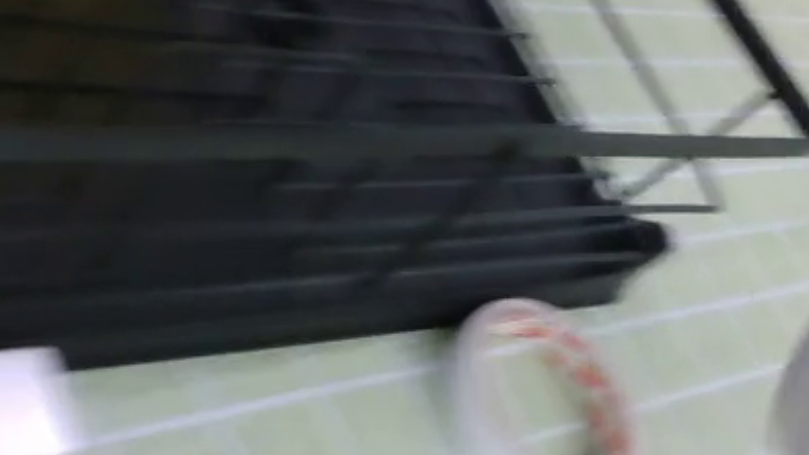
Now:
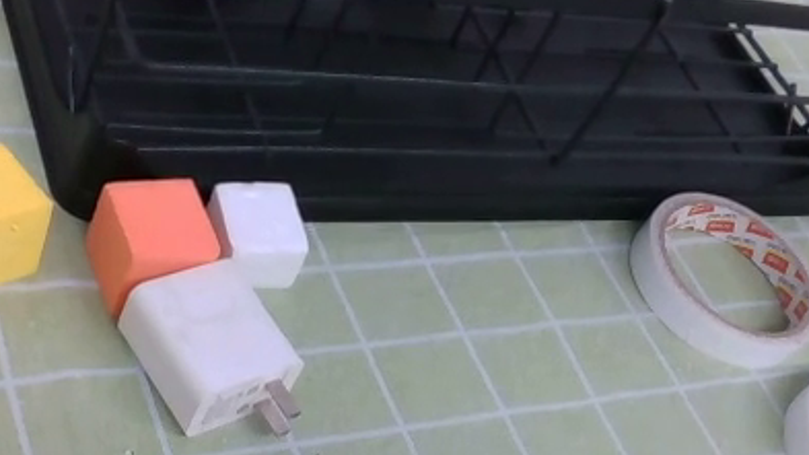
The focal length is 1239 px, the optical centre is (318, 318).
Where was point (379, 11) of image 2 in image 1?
[150, 61]
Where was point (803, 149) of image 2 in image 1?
[616, 240]
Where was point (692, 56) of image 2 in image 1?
[498, 112]
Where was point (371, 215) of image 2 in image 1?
[146, 360]
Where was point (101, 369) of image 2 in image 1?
out of view
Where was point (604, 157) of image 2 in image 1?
[418, 272]
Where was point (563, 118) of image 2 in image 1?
[368, 212]
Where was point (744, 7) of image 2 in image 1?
[600, 140]
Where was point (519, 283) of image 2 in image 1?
[321, 433]
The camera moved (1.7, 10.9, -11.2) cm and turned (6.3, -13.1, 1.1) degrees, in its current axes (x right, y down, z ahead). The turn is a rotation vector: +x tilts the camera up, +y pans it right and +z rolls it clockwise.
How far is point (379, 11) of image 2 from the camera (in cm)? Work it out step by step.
Match in image 1: (150, 61)
Lens distortion: small
Without the rotation = (150, 61) rotated by (-6.3, 13.1, -1.1) degrees = (432, 202)
Parallax in y = 202 - 11 = 191 px
Pixels from centre = 202 - 318 = -116 px
Depth = (focal length * move down - pixels from centre * move ahead) / parallax = (1239 * 10.9 - (-116) * (-11.2)) / 191 = (13505.1 - 1299.2) / 191 = 12205.9 / 191 = 63.9 cm
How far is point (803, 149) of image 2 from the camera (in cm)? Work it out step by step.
Match in image 1: (616, 240)
Lens distortion: small
Without the rotation = (616, 240) rotated by (-6.3, 13.1, -1.1) degrees = (938, 367)
Parallax in y = 367 - 149 = 218 px
Pixels from centre = 367 - 318 = 49 px
Depth = (focal length * move down - pixels from centre * move ahead) / parallax = (1239 * 10.9 - 49 * (-11.2)) / 218 = (13505.1 - (-548.8)) / 218 = 14053.9 / 218 = 64.5 cm
